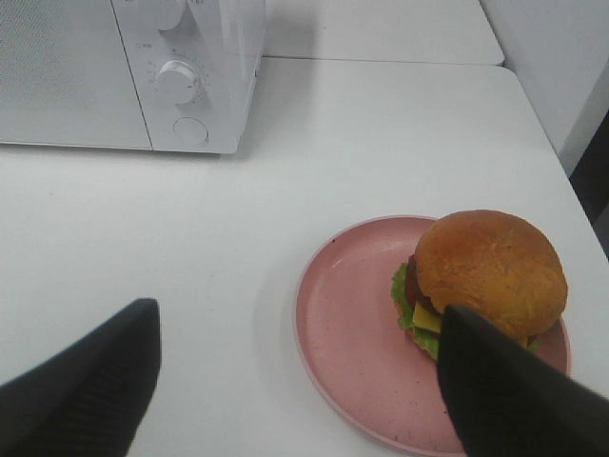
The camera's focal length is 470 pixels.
what is distance between the pink plate at x=347, y=305 and pixel x=579, y=22 -> 39.8 centimeters
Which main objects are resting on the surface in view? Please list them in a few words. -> A burger, a pink plate, a grey appliance with knobs
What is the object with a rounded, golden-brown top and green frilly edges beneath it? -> A burger
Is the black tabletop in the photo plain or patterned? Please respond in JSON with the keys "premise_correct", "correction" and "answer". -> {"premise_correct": false, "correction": "The tabletop is white, not black.", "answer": "plain"}
How far from the camera would you say pixel x=533, y=166 is? -> 52.1 centimeters
